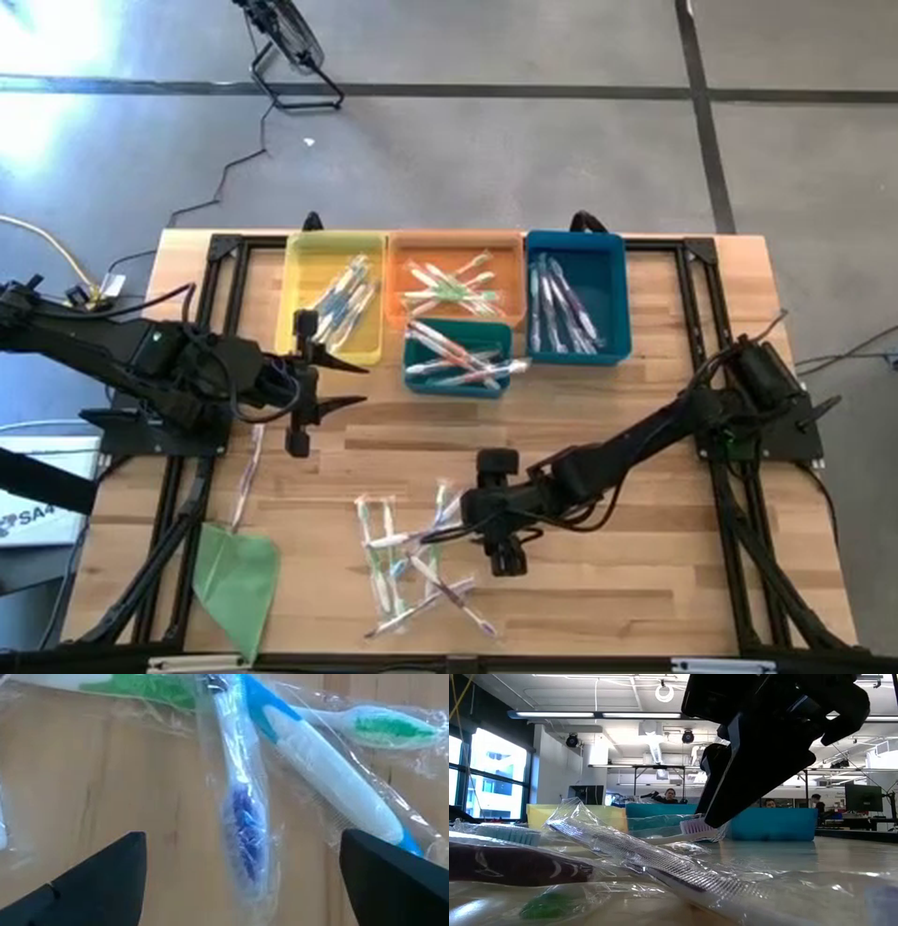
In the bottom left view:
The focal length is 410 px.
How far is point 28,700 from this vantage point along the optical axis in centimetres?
14.9

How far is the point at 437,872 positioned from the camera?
0.080m

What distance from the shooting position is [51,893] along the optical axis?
0.069 meters

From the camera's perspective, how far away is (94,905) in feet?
0.228

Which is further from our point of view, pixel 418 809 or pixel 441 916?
pixel 418 809

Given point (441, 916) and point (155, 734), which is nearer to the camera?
point (441, 916)

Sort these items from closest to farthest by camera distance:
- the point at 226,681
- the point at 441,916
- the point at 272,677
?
the point at 441,916
the point at 226,681
the point at 272,677

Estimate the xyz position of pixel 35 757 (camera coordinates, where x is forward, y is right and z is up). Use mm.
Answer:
(144, -68, 15)

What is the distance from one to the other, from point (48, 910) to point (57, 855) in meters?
0.080

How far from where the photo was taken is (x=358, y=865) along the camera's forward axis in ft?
0.317

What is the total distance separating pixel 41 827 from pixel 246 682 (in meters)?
0.086

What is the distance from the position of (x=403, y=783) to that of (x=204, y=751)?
0.070m

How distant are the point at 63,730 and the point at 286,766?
0.082m

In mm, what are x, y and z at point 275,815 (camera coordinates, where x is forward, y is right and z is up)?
(140, 17, -5)

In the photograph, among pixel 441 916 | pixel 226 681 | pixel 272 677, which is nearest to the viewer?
pixel 441 916

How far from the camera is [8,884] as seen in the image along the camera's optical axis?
136 mm

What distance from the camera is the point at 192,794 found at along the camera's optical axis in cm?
14.2

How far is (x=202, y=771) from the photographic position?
144 mm

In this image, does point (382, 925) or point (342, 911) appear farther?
point (342, 911)

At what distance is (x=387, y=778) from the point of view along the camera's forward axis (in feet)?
0.469

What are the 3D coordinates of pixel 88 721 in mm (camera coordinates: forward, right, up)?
(147, -50, 29)

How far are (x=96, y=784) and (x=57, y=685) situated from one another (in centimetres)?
4.0

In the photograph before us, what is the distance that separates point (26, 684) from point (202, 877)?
98 mm
